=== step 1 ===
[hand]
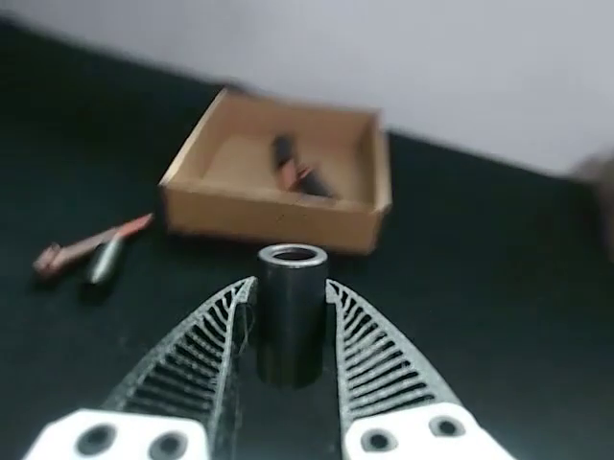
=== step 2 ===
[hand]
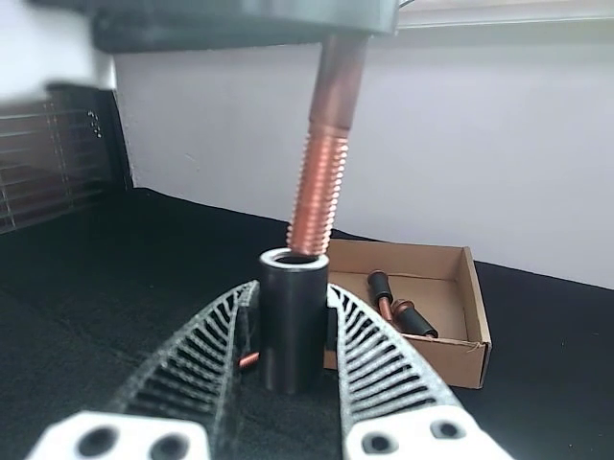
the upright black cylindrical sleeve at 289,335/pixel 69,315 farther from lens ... Pixel 69,315
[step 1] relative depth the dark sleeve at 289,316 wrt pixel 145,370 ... 32 mm
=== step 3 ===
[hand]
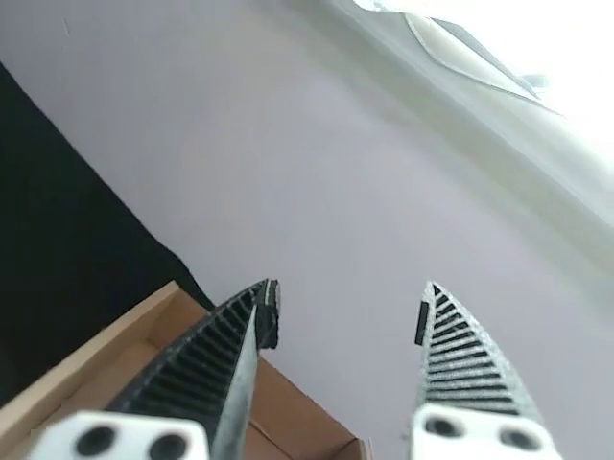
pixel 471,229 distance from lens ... 320 mm
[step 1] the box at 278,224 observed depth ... 300 mm
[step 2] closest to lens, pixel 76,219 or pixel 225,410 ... Pixel 225,410
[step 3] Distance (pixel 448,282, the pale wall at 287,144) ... 167 mm
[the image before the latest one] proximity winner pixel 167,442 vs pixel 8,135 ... Pixel 167,442
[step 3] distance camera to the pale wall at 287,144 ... 355 mm
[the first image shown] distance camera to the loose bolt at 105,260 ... 265 mm
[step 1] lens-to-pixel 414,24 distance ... 410 mm
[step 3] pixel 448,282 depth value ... 323 mm
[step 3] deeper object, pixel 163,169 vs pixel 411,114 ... Pixel 163,169
